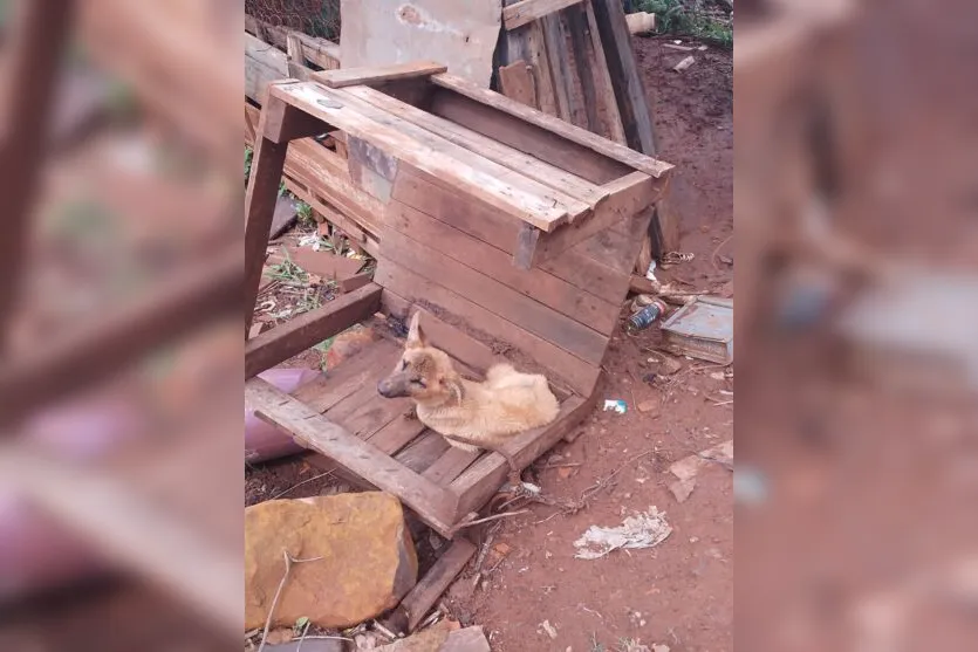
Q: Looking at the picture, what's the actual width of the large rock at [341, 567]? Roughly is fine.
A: approx. 0.5 m
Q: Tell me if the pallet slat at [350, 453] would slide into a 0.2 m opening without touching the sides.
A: yes
